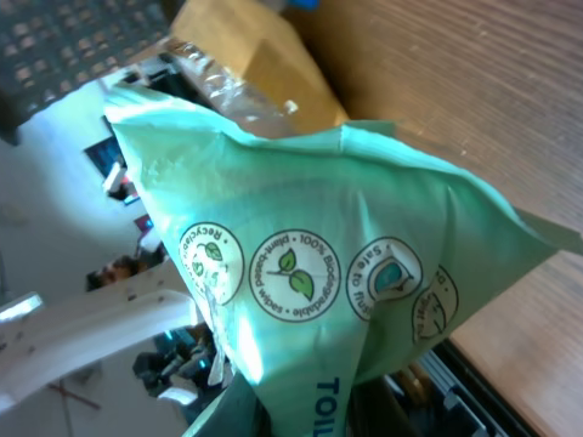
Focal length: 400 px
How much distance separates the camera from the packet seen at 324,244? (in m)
The depth is 0.075 m.
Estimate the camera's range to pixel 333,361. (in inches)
Maybe 2.9 in.
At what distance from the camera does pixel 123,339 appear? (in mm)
Estimated at 367 mm.
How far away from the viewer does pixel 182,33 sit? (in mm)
Estimated at 224 mm.
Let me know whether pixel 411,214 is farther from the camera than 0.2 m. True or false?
false
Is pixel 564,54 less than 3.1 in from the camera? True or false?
false
